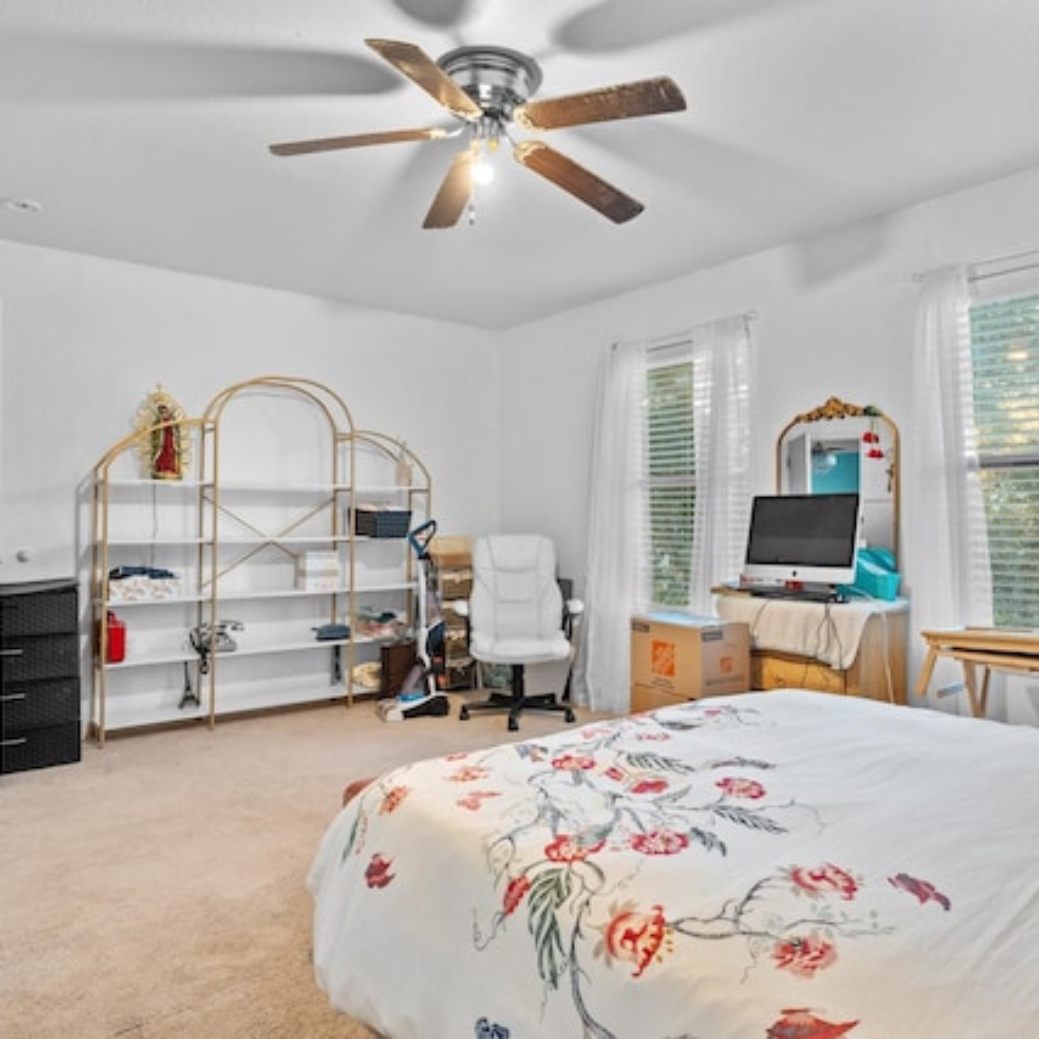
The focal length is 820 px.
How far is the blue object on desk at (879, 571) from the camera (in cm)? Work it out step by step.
Edge pixels: (875, 547), (875, 600)
Actual size ≈ 24.6 cm
Apparent size = 600 − 547 = 53 px
Distance from the camera = focal length × actual size ÷ apparent size = 820 × 24.6 ÷ 53 = 380.6 cm
